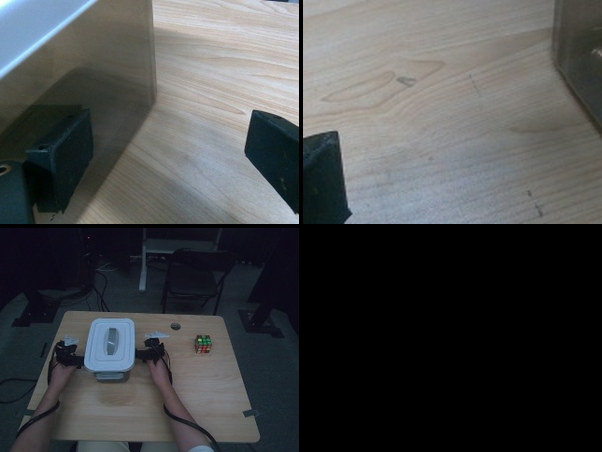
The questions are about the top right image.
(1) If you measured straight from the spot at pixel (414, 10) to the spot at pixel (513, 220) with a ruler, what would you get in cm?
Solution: 13.6 cm.
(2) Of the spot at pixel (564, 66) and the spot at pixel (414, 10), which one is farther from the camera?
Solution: The spot at pixel (414, 10).
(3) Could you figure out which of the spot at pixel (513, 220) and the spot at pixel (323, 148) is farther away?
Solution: The spot at pixel (513, 220).
